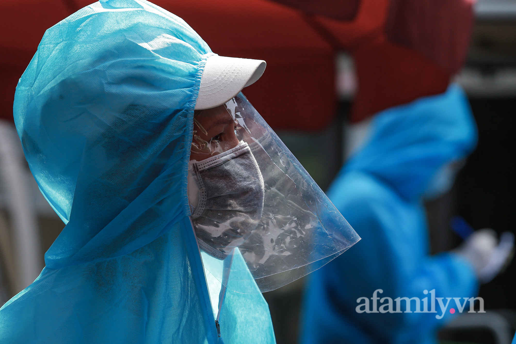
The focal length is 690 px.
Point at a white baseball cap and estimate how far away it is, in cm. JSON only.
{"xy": [226, 79], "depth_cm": 70.6}
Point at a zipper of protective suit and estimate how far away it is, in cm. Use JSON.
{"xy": [224, 281], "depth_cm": 77.3}
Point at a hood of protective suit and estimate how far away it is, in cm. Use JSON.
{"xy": [417, 141], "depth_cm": 148.0}
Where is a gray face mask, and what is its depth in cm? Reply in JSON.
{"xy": [227, 200], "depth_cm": 74.8}
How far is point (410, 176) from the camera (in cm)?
144.9
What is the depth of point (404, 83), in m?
1.01
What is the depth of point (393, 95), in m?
1.00
